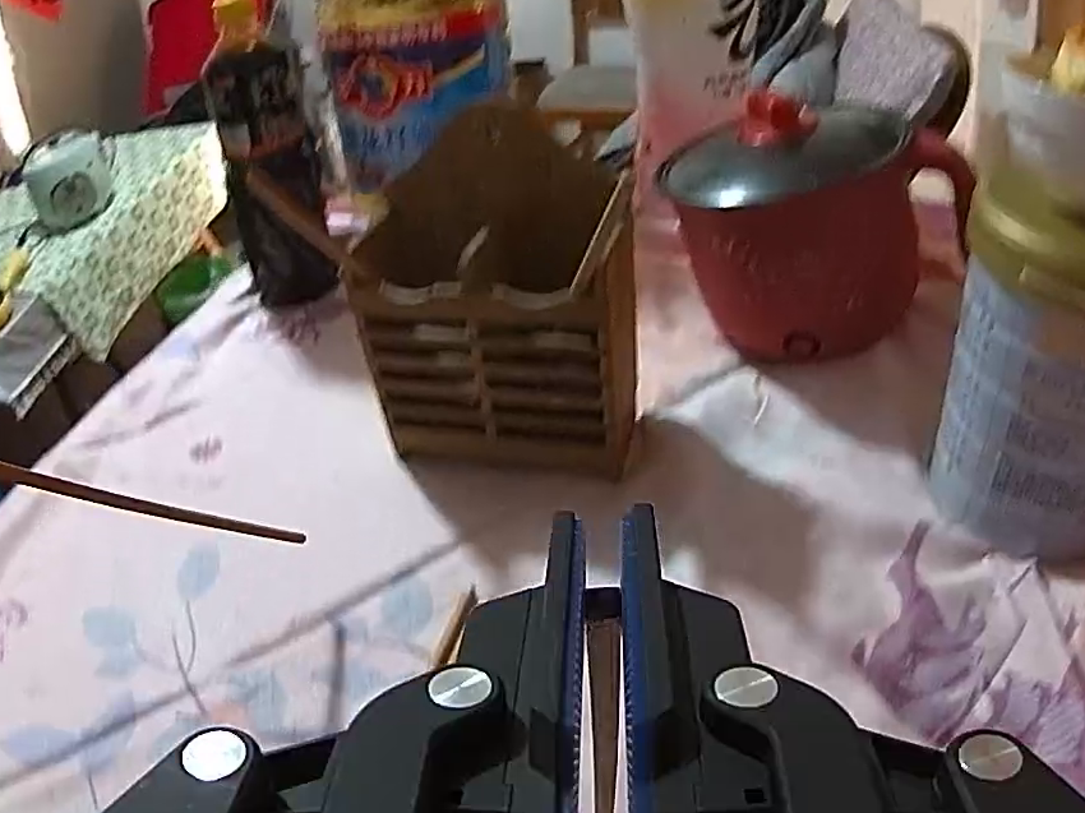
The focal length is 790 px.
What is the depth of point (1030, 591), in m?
0.33
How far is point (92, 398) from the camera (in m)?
1.70
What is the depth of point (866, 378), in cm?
48.6
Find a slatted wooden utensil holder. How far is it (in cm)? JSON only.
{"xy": [493, 304], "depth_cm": 39.0}
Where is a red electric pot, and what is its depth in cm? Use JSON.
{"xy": [798, 222], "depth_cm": 43.7}
